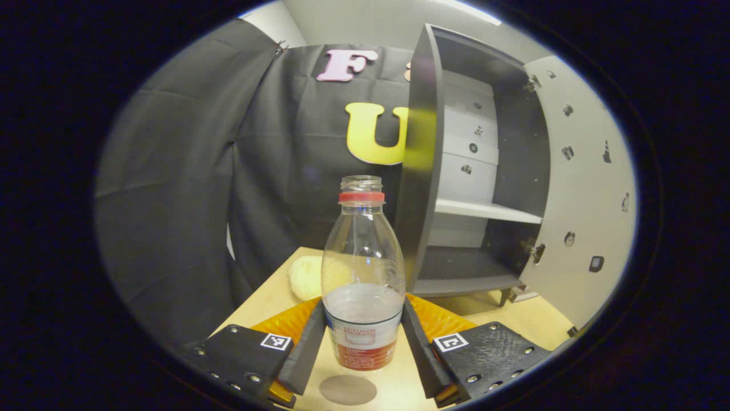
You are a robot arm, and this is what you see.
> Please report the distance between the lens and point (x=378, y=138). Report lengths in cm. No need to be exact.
Roughly 71 cm from the viewpoint.
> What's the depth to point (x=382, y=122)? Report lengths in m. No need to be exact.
About 0.71 m.
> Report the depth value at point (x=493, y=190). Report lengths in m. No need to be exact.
0.59 m or so.
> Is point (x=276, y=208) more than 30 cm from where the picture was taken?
Yep
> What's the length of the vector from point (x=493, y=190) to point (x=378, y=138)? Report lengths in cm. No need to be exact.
It's about 53 cm.
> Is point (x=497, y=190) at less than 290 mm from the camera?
Nope
